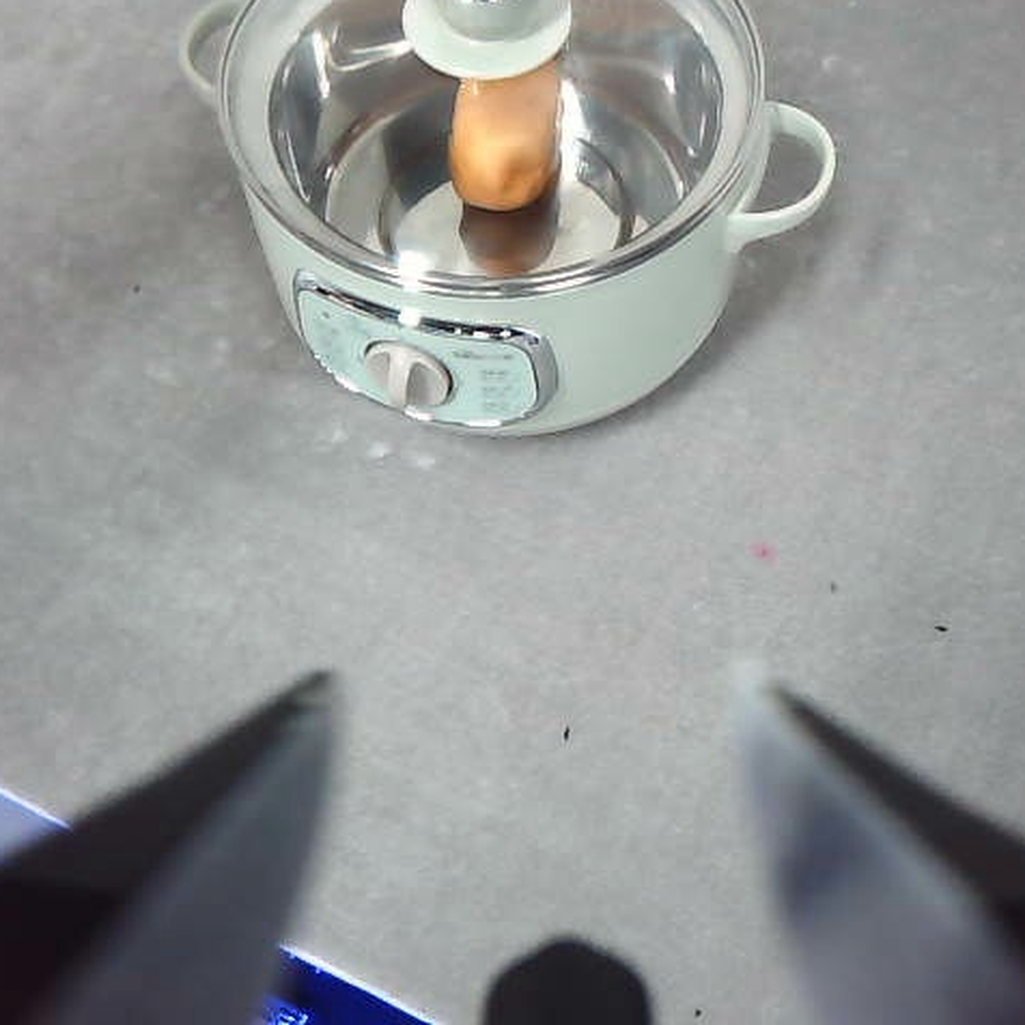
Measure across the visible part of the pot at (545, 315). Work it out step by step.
Physical span: about 24.1 cm
Edge pixels: (250, 213), (815, 213)
Span in the image = 815 - 250 = 565 px
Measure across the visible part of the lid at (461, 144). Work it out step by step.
Physical span: about 22.1 cm
Edge pixels: (231, 144), (746, 144)
Span in the image = 746 - 231 = 515 px
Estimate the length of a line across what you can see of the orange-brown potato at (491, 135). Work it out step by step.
Physical span: about 5.0 cm
Edge pixels: (453, 135), (556, 135)
Span in the image = 556 - 453 = 103 px
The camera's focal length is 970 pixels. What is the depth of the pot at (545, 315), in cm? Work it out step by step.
Depth = focal length * physical span / span in the image = 970 * 24.1 / 565 = 41.4 cm
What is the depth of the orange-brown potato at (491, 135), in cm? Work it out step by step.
Depth = focal length * physical span / span in the image = 970 * 5.0 / 103 = 47.1 cm
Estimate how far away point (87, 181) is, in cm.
58.0
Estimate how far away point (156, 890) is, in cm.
7.6
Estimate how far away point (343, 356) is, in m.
0.434
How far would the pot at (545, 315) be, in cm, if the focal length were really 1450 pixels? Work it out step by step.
Depth = focal length * physical span / span in the image = 1450 * 24.1 / 565 = 61.8 cm
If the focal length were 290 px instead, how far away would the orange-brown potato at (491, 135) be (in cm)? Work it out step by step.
Depth = focal length * physical span / span in the image = 290 * 5.0 / 103 = 14.1 cm
